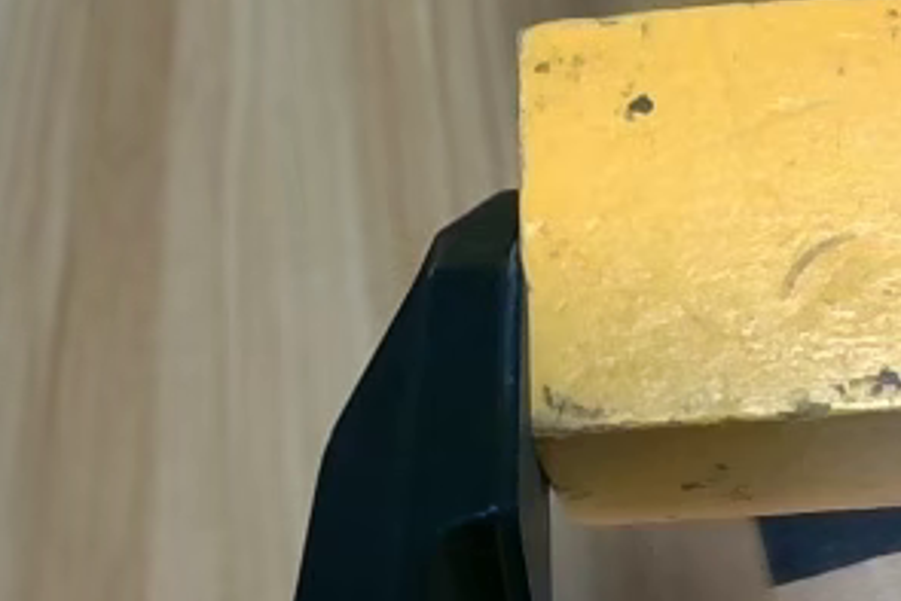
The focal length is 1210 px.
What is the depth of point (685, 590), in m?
0.248
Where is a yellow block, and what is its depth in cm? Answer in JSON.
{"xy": [777, 303], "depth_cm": 9.6}
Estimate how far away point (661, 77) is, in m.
0.108
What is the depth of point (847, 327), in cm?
9.5
